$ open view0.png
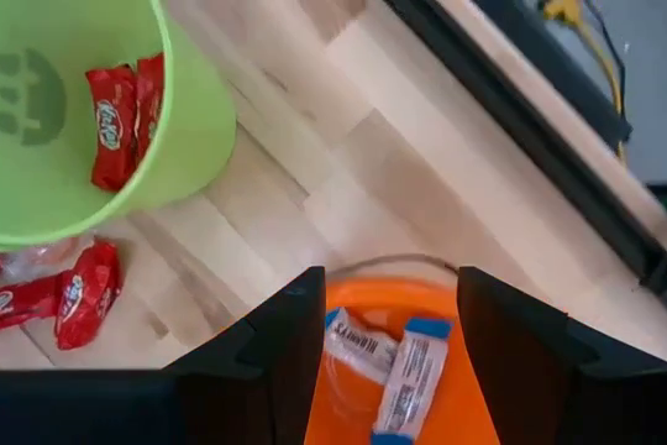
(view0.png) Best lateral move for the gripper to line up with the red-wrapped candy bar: left.
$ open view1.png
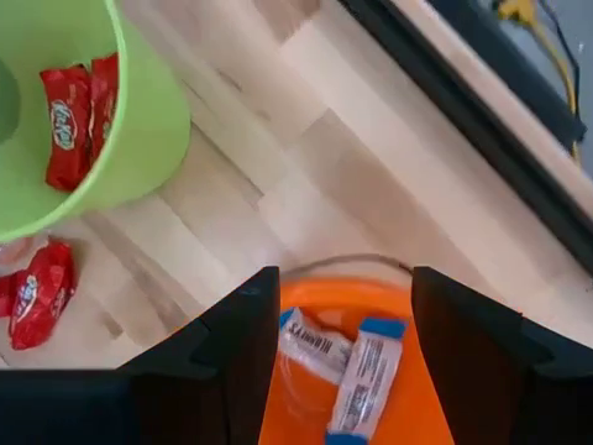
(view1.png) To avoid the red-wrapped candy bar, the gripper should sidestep right.
